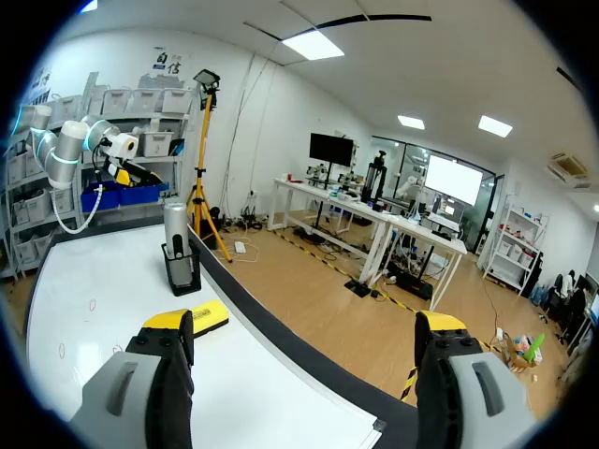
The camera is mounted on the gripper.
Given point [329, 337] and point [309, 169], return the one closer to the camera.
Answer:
Point [329, 337]
